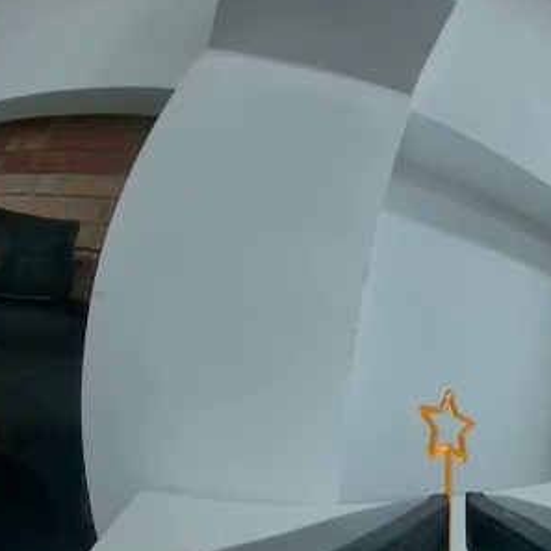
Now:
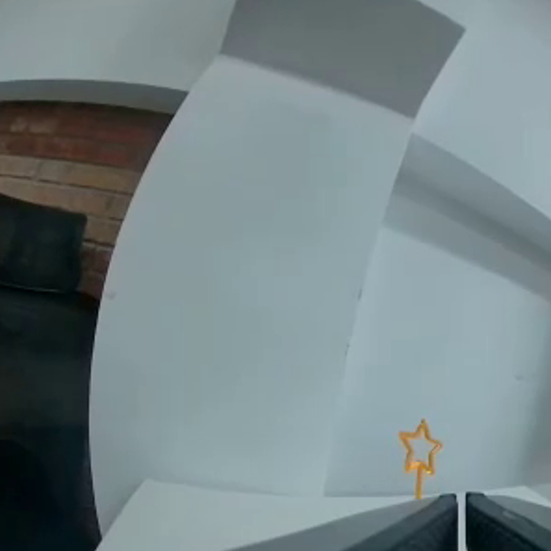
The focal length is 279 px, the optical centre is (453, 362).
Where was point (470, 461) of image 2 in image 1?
[498, 452]
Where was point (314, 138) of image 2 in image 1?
[308, 118]
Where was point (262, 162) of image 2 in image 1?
[254, 145]
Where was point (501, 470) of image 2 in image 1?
[529, 463]
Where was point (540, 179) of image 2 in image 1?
[547, 153]
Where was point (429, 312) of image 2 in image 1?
[442, 299]
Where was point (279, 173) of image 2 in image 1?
[272, 154]
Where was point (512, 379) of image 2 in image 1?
[535, 367]
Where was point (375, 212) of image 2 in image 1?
[377, 188]
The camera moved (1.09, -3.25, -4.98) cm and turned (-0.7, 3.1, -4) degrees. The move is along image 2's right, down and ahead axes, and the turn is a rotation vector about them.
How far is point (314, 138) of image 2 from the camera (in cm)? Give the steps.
In image 1: (308, 118)
Lens distortion: too large to triangulate
Depth by eye ≈ 35.7 cm
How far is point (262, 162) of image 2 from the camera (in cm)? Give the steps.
In image 1: (254, 145)
Lens distortion: too large to triangulate
Depth by eye ≈ 32.6 cm
